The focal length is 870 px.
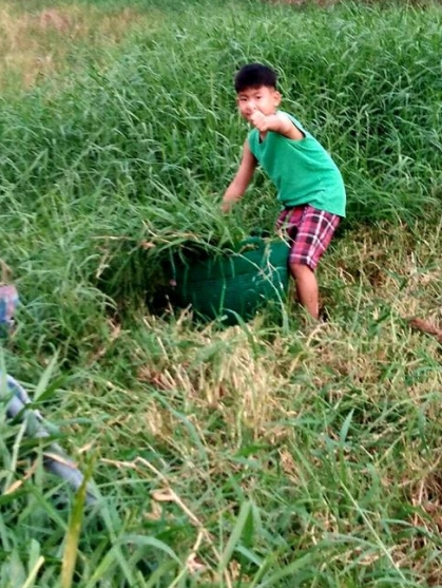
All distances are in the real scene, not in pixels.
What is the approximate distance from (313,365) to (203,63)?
10.0 ft

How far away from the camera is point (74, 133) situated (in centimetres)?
485

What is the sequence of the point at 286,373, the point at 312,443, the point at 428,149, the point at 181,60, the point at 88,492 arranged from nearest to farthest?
the point at 88,492 → the point at 312,443 → the point at 286,373 → the point at 428,149 → the point at 181,60

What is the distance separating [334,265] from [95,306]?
125 centimetres

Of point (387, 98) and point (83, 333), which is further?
point (387, 98)

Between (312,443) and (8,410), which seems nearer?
(8,410)

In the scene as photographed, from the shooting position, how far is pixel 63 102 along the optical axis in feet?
17.3

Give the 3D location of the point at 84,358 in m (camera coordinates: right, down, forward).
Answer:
(-0.47, 0.22, 3.00)

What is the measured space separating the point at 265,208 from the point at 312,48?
178 cm

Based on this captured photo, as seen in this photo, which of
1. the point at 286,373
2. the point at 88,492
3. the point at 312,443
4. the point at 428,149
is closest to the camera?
the point at 88,492

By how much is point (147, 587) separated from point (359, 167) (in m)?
3.29

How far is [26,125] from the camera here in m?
4.98

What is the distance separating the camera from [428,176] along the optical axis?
14.8 feet

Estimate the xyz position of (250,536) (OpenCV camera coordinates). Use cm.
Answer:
(6, 53, 190)

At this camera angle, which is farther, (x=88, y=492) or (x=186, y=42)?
(x=186, y=42)

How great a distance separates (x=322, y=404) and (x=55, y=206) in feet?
6.01

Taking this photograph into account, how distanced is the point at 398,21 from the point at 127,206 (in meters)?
3.17

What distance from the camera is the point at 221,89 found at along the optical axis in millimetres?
5191

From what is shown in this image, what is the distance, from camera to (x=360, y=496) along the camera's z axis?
2285mm

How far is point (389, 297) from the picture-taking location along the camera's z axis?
3647 mm

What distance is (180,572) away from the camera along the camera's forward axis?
5.78 ft

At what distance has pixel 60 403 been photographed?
263 cm

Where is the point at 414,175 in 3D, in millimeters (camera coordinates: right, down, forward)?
(1026, -628, 4595)
